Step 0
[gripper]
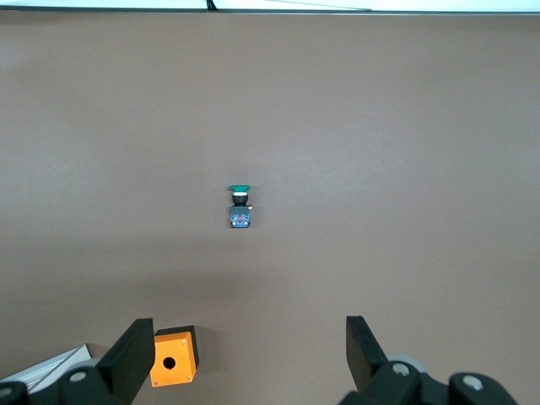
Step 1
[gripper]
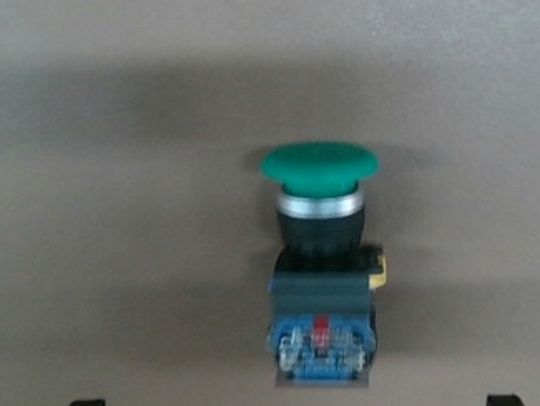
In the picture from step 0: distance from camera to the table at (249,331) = 0.629 m
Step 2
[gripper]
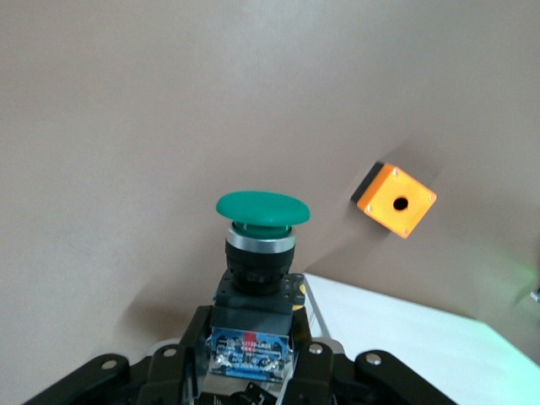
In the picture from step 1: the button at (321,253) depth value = 0.207 m
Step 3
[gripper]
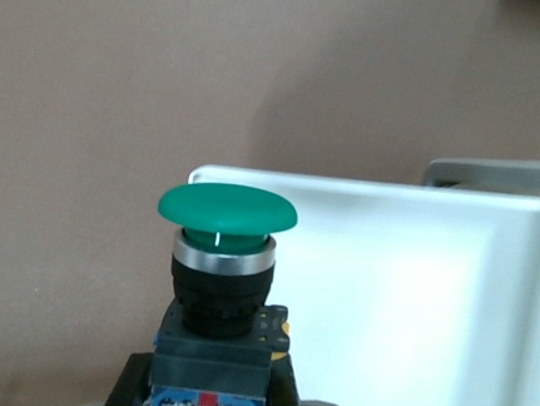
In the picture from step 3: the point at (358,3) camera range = 0.330 m
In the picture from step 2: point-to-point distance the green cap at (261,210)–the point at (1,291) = 0.562 m
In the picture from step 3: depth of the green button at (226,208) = 0.132 m
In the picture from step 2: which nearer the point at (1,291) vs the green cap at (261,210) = the green cap at (261,210)
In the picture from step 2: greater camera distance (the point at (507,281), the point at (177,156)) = the point at (507,281)
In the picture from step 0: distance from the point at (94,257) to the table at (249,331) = 0.328 m
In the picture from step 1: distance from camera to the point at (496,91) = 0.207 m
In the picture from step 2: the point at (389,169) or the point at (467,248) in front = the point at (389,169)
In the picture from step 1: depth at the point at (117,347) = 0.250 m
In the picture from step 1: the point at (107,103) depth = 0.228 m
